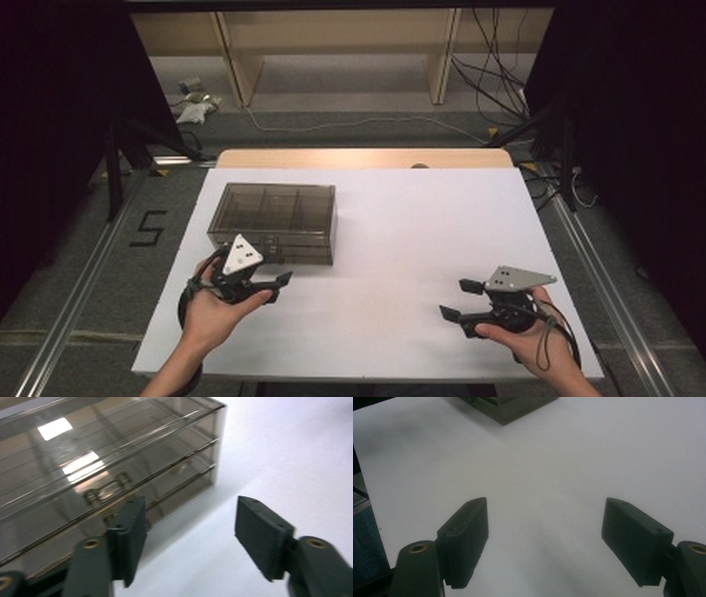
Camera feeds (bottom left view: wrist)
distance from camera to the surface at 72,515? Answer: 13.3 centimeters
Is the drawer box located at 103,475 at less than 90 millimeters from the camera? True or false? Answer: False
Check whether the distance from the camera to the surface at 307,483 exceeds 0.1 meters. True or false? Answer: True
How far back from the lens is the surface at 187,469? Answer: 17.8 centimeters
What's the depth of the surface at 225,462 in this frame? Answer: 26.2 centimeters
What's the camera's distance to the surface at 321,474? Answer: 23.6 centimeters
